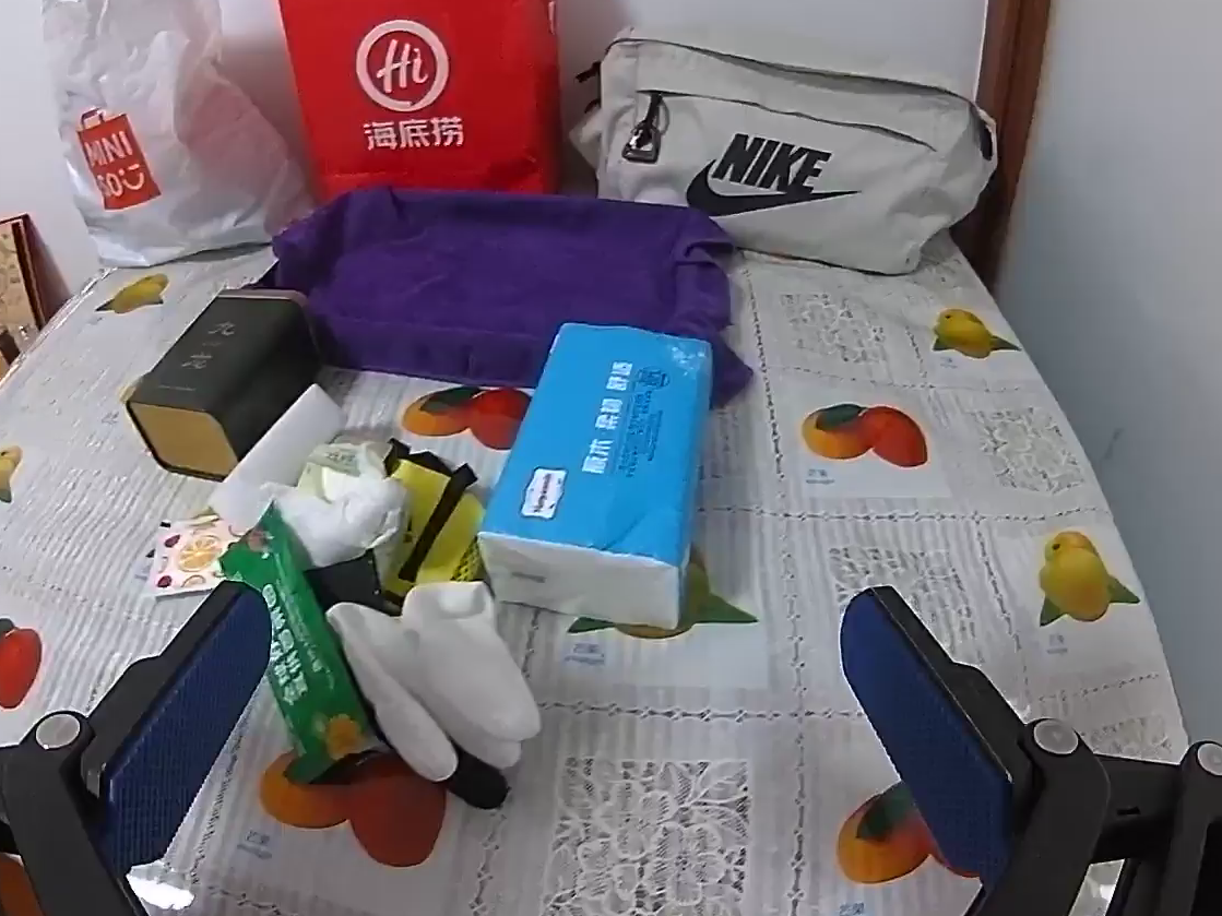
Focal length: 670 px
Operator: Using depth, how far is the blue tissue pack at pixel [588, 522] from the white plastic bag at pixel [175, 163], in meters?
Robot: 0.494m
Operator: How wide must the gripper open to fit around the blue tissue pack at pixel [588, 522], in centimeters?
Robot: 8.7cm
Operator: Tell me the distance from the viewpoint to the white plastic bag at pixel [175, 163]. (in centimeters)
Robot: 50.6cm
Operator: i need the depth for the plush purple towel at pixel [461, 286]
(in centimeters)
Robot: 52.2cm
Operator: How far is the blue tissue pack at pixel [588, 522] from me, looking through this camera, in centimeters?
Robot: 28.0cm
